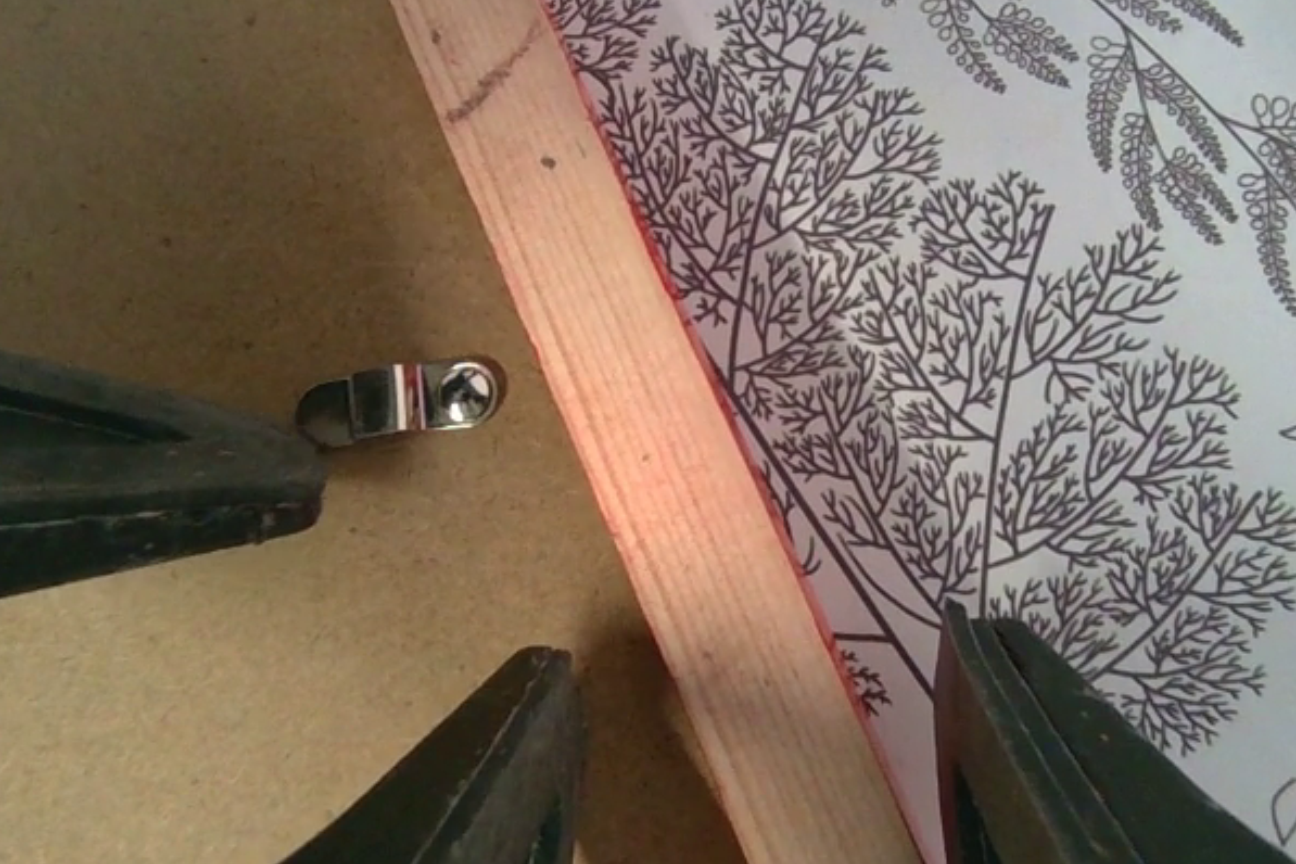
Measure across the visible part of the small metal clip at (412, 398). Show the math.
Physical span ≈ 2.3 cm
Endpoints: (297, 416), (501, 386)
Span in pixels = √((501 − 297)² + (416 − 386)²) = 206 px
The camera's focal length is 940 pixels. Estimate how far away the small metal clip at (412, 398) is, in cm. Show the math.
Depth = focal length × physical span ÷ span in pixels = 940 × 2.3 ÷ 206 = 10.5 cm
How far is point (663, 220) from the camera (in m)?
0.118
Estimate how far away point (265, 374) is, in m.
0.107
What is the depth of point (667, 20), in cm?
12.2
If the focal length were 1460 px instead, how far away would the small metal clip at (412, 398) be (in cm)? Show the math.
Depth = focal length × physical span ÷ span in pixels = 1460 × 2.3 ÷ 206 = 16.3 cm
